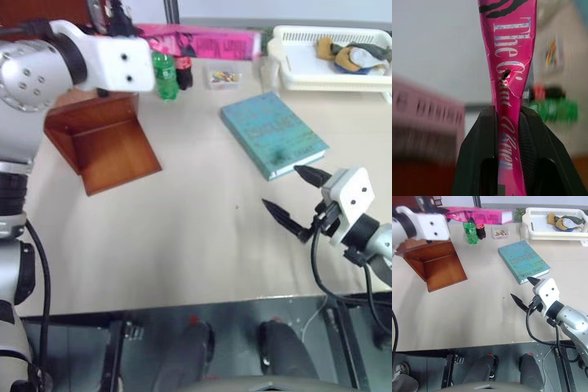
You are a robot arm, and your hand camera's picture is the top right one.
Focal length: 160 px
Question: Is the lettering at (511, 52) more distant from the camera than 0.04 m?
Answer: yes

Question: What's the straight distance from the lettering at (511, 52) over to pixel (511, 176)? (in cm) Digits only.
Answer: 6.3

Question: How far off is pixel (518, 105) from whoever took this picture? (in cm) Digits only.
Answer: 8.1

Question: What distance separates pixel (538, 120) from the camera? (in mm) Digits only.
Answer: 74

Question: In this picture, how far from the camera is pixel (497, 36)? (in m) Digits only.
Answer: 0.085

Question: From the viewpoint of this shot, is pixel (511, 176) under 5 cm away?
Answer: no

